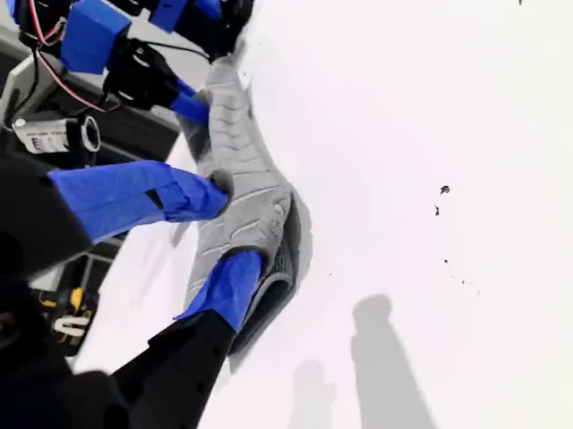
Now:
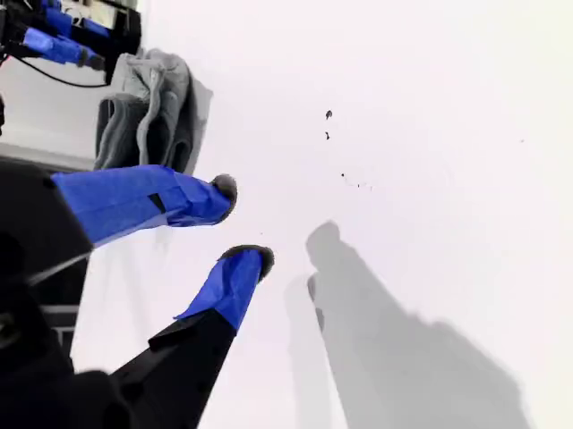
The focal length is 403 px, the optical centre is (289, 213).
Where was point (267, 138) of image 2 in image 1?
[365, 182]
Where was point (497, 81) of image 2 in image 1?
out of view
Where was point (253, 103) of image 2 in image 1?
[359, 140]
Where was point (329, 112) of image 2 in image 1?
[446, 187]
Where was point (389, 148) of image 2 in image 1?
[511, 258]
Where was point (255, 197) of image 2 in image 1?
[335, 236]
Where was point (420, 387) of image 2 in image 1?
out of view
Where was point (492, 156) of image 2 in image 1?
out of view
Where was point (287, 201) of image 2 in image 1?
[371, 258]
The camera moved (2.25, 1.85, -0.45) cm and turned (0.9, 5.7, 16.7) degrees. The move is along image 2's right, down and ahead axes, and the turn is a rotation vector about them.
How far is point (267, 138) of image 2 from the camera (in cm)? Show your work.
Match in image 1: (365, 182)
Lens distortion: small
Corrected for the turn = (365, 182) rotated by (-0.9, -5.7, -16.7) degrees = (314, 174)
Shift in x = 314 - 267 = 47 px
Pixels from centre = 314 - 289 = 25 px
Depth = (focal length * move right - pixels from centre * move ahead) / shift = (403 * 2.25 - 25 * (-0.45)) / 47 = (906.75 - (-11.25)) / 47 = 918 / 47 = 19.5 cm
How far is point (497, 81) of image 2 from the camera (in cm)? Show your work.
Match in image 1: out of view, so can't triangulate
Depth ≈ 10.5 cm
